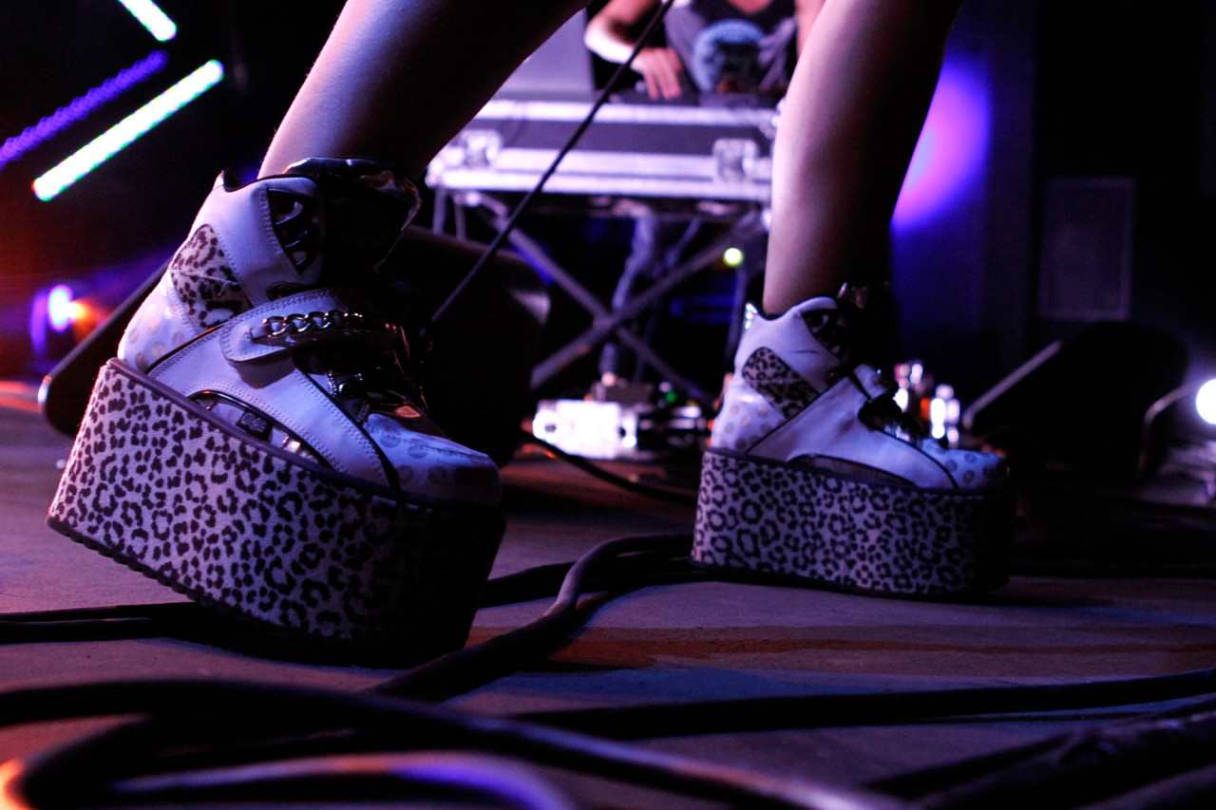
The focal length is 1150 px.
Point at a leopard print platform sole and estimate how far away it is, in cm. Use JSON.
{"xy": [270, 528], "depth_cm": 63.2}
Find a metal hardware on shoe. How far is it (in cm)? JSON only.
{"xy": [313, 324], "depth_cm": 66.3}
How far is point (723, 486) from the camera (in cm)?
98.7
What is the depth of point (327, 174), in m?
0.669
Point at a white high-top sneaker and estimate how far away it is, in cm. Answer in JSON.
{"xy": [286, 429], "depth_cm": 65.2}
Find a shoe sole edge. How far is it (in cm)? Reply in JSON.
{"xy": [850, 529], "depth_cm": 93.4}
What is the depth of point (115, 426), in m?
0.693
